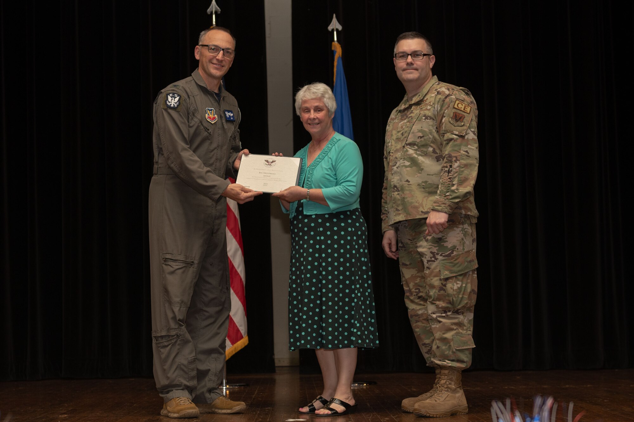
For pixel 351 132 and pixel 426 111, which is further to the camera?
pixel 351 132

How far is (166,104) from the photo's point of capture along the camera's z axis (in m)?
2.85

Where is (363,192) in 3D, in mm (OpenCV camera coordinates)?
(397, -159, 4910)

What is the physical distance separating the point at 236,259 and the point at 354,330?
1651 mm

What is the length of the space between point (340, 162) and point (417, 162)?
38 centimetres

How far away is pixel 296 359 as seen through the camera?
16.7ft

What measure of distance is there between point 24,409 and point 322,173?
82.4 inches

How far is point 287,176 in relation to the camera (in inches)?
114

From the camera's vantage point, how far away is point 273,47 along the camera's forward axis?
530cm

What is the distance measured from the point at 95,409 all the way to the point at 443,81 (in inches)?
140

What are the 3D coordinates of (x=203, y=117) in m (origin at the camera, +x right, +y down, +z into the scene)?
(-0.57, -0.47, 2.91)

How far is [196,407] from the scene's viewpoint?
8.82 ft

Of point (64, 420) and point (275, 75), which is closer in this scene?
point (64, 420)

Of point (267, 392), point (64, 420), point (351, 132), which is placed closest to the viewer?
point (64, 420)

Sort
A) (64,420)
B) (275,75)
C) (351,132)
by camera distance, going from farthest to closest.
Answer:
(275,75)
(351,132)
(64,420)

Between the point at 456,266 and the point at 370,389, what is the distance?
1434 mm

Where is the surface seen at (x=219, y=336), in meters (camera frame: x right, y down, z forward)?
(-0.50, 0.65, 2.97)

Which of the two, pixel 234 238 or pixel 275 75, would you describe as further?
pixel 275 75

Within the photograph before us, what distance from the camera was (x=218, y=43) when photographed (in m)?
2.95

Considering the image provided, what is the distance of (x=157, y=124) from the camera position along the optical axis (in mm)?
2896

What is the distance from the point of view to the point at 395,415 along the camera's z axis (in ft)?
8.96

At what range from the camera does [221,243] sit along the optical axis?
9.87ft

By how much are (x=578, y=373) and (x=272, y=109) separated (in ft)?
10.9
